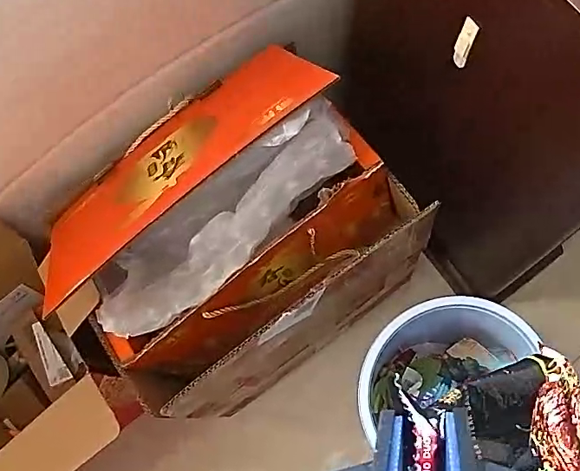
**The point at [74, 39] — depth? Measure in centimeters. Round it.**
The camera is 49 cm from the point at [74, 39].

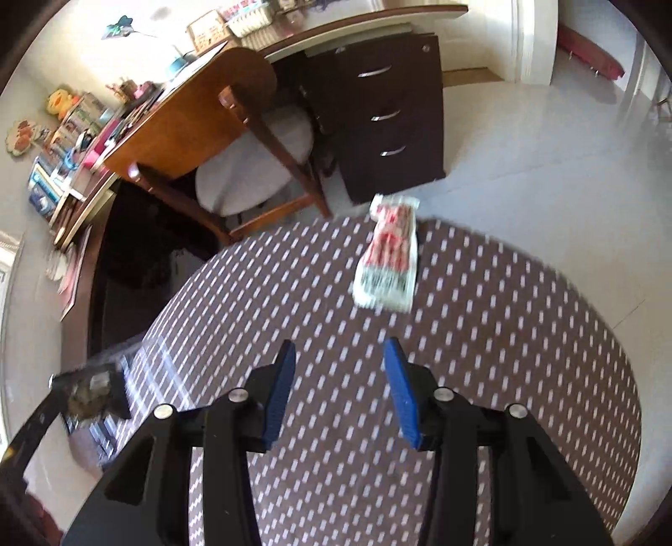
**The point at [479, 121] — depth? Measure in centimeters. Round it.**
The camera is 101 cm from the point at [479, 121].

